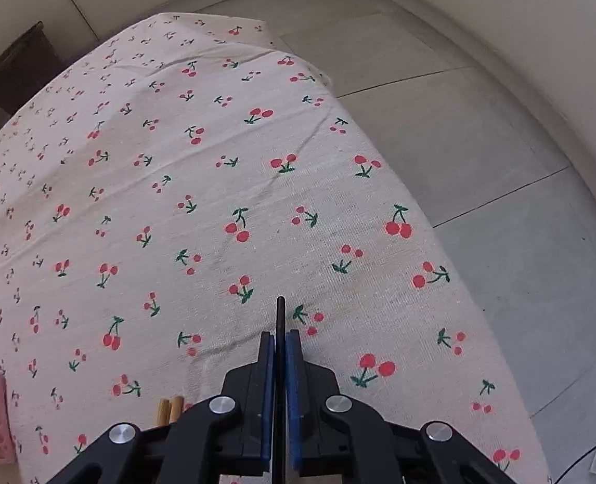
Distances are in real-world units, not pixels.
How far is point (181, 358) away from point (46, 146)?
0.24 meters

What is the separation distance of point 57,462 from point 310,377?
16.5 cm

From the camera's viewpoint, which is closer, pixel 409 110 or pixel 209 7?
pixel 409 110

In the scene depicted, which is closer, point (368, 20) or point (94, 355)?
point (94, 355)

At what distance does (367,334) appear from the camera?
0.12 meters

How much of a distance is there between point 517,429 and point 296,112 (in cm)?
19.9

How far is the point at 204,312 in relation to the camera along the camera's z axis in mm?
136

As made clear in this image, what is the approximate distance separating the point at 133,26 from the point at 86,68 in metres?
0.08

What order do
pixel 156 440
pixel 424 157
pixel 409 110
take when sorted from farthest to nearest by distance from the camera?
pixel 409 110, pixel 424 157, pixel 156 440

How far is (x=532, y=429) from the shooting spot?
92mm

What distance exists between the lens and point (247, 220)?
0.15 meters

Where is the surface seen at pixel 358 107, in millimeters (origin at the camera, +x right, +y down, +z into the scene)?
(108, -237, 524)

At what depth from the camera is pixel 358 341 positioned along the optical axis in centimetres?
12.2

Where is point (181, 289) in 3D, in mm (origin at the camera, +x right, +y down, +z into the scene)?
(-54, 22, 142)

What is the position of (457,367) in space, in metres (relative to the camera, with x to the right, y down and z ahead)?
(0.065, 0.049, 0.110)

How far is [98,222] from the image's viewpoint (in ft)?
0.55

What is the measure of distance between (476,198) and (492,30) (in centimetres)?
35.0

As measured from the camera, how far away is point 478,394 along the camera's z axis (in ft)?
0.34

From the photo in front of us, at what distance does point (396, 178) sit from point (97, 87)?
0.27m

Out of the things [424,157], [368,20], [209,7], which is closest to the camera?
[424,157]

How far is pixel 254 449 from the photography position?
59 millimetres

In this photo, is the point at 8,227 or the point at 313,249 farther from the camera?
the point at 8,227

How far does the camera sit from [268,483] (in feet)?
0.33
